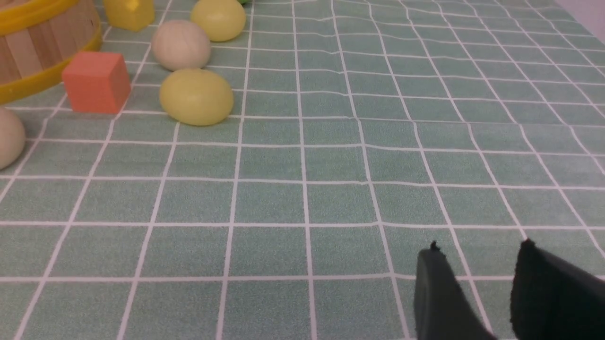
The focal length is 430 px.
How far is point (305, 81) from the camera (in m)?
0.403
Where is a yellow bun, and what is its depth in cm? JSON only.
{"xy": [196, 92], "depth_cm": 32.4}
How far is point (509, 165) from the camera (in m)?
0.334
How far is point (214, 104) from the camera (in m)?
0.330
